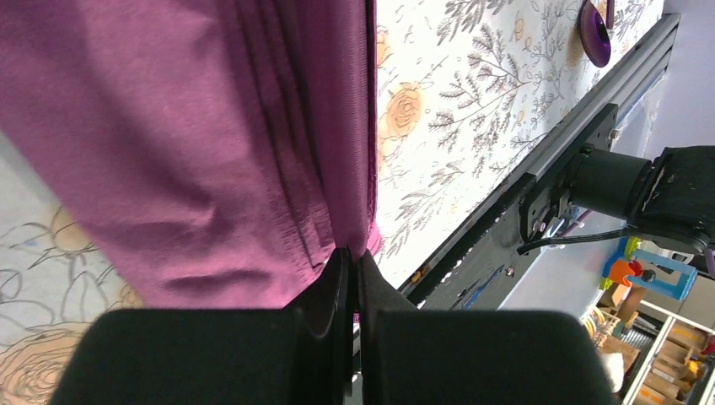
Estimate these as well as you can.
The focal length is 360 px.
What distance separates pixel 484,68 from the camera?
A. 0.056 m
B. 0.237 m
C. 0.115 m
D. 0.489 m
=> B
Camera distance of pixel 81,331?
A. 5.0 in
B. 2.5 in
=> A
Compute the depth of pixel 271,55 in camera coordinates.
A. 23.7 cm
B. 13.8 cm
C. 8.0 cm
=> B
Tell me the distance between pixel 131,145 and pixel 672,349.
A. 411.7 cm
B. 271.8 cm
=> A
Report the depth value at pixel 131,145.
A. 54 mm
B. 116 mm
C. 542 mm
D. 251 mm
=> B
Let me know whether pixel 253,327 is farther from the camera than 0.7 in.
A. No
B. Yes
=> B
